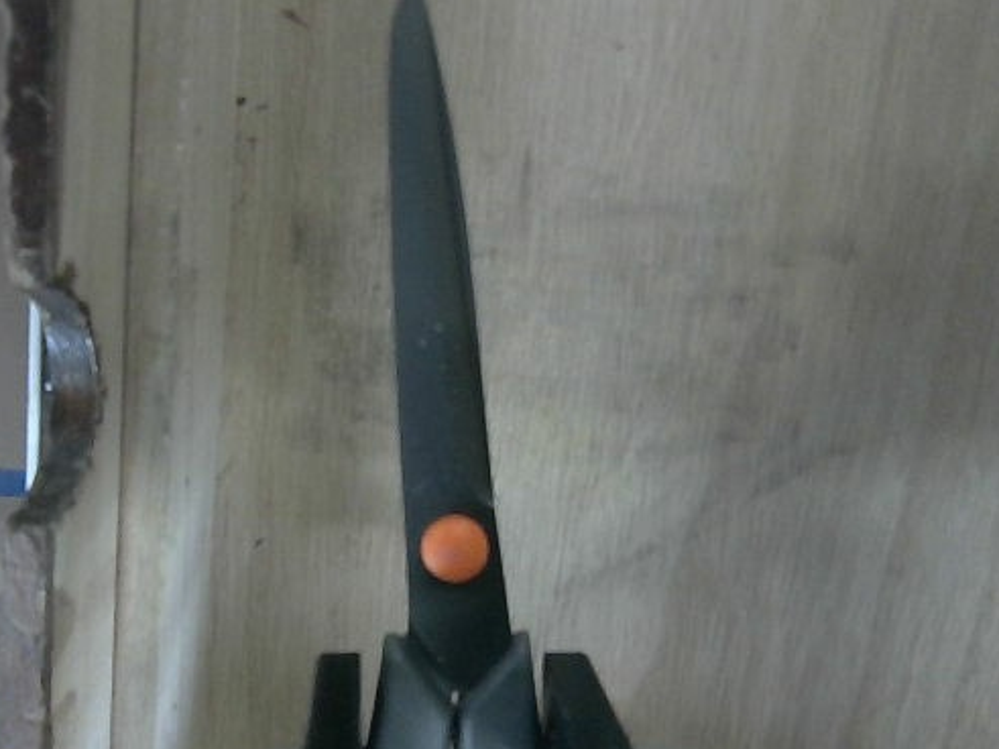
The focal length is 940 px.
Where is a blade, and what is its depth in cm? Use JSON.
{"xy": [460, 621], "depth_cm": 14.2}
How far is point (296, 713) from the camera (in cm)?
22.2
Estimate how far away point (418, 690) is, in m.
0.140
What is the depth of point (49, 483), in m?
0.164
